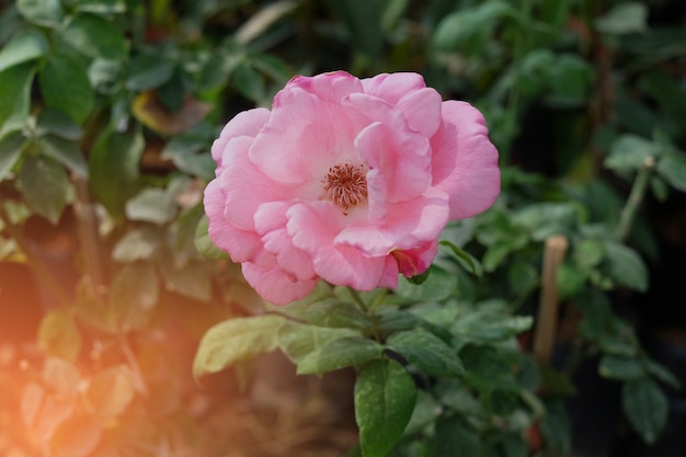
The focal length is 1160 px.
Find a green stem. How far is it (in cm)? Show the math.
Location: (635, 198)
Endpoints: (619, 240), (651, 157)
Apparent span = sqrt((651 - 619)^2 + (240 - 157)^2) = 89 px
True span: about 4.3 cm
Distance from the camera = focal length * true span / apparent span = 1160 * 4.3 / 89 = 56.0 cm
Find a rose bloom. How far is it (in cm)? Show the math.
Location: (346, 183)
Endpoints: (210, 223), (489, 141)
Apparent span = sqrt((489 - 210)^2 + (223 - 141)^2) = 291 px
True span: about 8.8 cm
Distance from the camera = focal length * true span / apparent span = 1160 * 8.8 / 291 = 35.1 cm
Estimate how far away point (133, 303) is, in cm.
48.6
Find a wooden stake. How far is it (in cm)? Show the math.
Location: (548, 298)
Endpoints: (541, 362), (556, 235)
Apparent span = sqrt((556 - 541)^2 + (362 - 235)^2) = 128 px
True span: about 5.9 cm
Distance from the camera = focal length * true span / apparent span = 1160 * 5.9 / 128 = 53.5 cm
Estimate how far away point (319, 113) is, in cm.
35.3
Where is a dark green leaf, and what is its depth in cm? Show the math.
Location: (115, 169)
Endpoints: (110, 214), (121, 133)
Apparent span = sqrt((121 - 110)^2 + (214 - 133)^2) = 82 px
True span: about 3.5 cm
Distance from the camera = focal length * true span / apparent span = 1160 * 3.5 / 82 = 49.5 cm
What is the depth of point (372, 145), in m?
0.341
